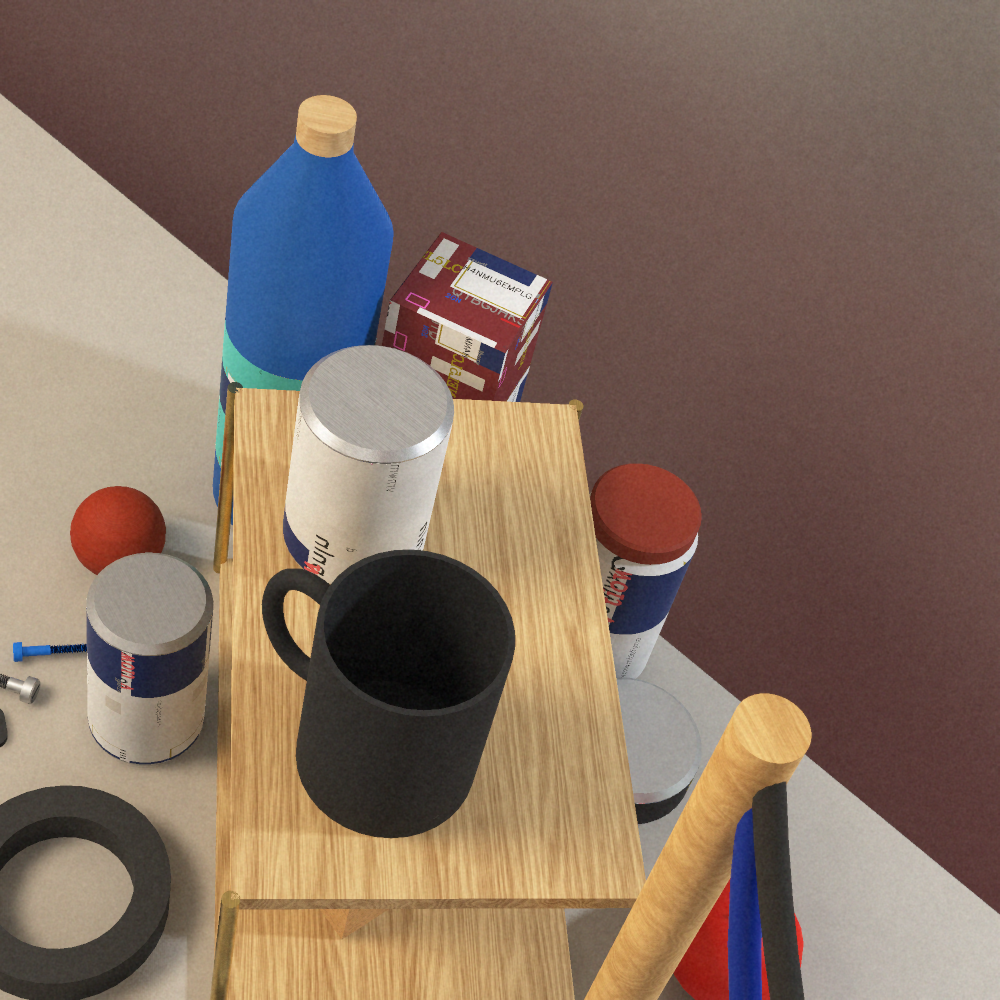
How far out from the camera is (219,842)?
3.211 ft

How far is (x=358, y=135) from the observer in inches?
61.94

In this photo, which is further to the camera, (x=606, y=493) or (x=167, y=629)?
(x=606, y=493)

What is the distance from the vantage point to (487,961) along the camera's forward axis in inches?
37.89

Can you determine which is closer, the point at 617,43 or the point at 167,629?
the point at 167,629

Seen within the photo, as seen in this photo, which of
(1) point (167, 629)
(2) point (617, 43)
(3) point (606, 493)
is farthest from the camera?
(2) point (617, 43)

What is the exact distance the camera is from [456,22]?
1.41 meters

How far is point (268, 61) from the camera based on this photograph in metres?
1.60

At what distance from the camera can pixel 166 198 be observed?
1.84m

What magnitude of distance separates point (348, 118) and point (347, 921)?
0.42 metres

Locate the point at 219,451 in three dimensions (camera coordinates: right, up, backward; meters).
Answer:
(-0.173, 0.030, -1.096)

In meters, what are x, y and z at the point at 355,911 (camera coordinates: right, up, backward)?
(-0.076, -0.217, -0.936)

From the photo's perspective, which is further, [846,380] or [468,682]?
[846,380]

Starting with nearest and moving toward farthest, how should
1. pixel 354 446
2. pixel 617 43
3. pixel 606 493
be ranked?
pixel 354 446
pixel 606 493
pixel 617 43

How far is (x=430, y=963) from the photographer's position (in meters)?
0.96

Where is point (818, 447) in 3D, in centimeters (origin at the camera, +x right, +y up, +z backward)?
(24.9, 4.1, -138.8)

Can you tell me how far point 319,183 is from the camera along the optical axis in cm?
92.4

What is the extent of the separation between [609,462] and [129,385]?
523mm

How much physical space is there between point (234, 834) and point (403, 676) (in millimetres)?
114

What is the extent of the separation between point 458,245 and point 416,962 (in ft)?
1.32

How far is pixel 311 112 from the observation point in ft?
2.99

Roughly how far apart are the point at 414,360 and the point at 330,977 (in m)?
0.34

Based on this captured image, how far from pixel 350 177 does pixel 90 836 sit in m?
0.39
